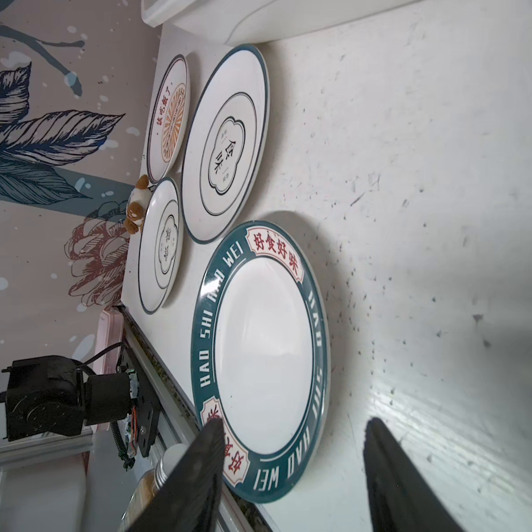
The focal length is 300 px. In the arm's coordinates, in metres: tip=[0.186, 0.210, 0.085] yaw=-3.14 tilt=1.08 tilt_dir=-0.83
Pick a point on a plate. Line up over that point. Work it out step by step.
Plate: at (261, 375)
Spot straight below the gripper: (410, 403)
Offset right in the picture: about -0.118 m
Offset up in the picture: about 0.003 m
Picture right, in the arm's axes = (cos(yaw), sin(yaw)) = (cos(-3.14), sin(-3.14)) = (-1.000, -0.002)
Picture up, in the arm's axes = (-sin(yaw), cos(yaw)) = (0.002, -1.000)
Move = offset right * picture right + offset up * picture up = -0.118 * (-1.000, -0.002) + 0.003 * (0.002, -1.000) = (0.118, -0.003) m
Goal = tip + move = (0.186, 0.210) + (0.118, -0.003) = (0.304, 0.207) m
Length of the move = sqrt(0.118^2 + (-0.003)^2) = 0.118 m
Lined up before moving (within 0.02 m)? 0.118 >= 0.02, so no
